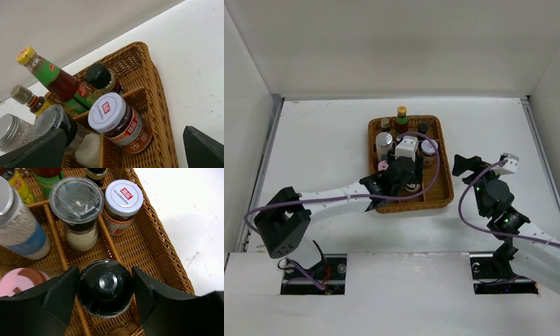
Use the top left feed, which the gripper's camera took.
Along the gripper's forward direction, how far do the fingertips have left to the tall yellow-capped bottle near [26, 55]?
Answer: around 20.1 cm
lateral offset of the tall yellow-capped bottle near [26, 55] from the gripper fingers?
Answer: 15.9 cm left
